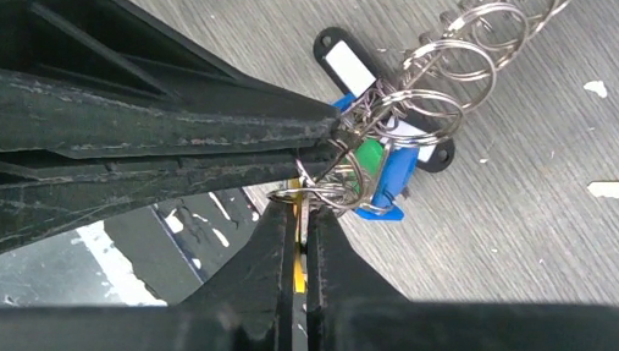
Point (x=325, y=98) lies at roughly 29.0 centimeters from the camera.
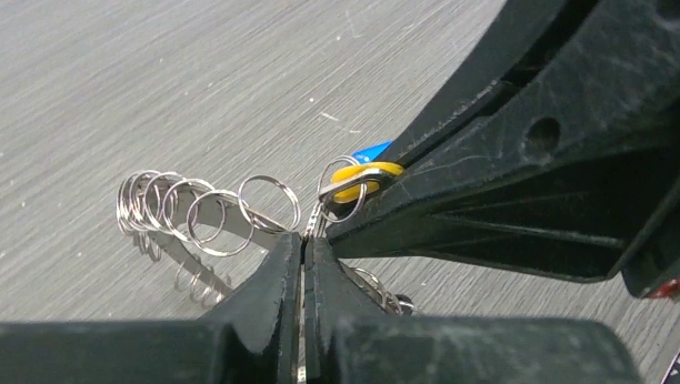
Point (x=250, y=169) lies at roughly 34.9 centimeters from the camera.
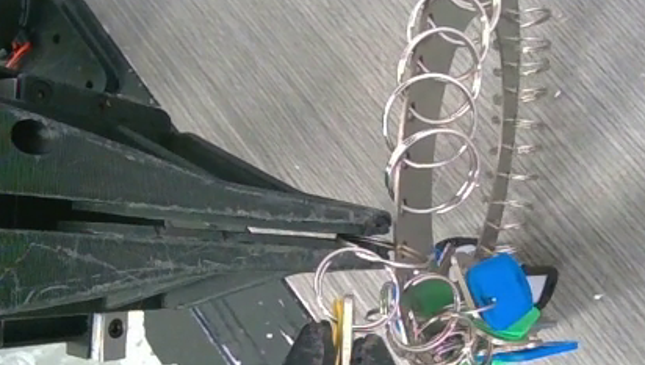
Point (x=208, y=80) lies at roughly 40.3 centimeters from the camera.
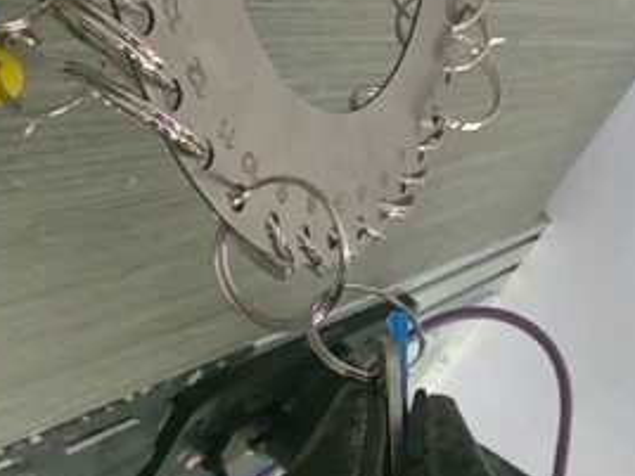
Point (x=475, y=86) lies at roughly 43.3 centimeters from the camera.
